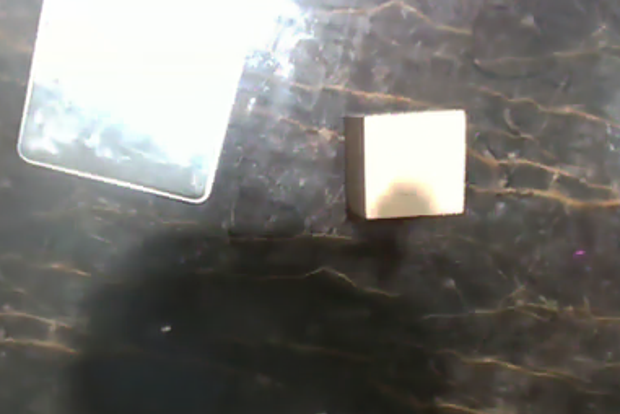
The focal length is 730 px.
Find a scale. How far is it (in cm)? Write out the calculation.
Pixel: (139, 80)
Endpoints: (32, 53), (237, 91)
Span in pixels = √((237 - 32)² + (91 - 53)²) = 208 px
Real span ≈ 11.1 cm
Distance = focal length · real span / span in pixels = 730 · 11.1 / 208 = 39.0 cm
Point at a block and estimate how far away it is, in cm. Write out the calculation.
Pixel: (404, 165)
Endpoints: (345, 164), (466, 164)
Span in pixels = 466 - 345 = 121 px
Real span ≈ 6.1 cm
Distance = focal length · real span / span in pixels = 730 · 6.1 / 121 = 36.8 cm
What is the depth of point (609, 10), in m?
0.398
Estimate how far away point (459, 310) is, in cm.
42.5
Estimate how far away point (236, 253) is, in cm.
41.8
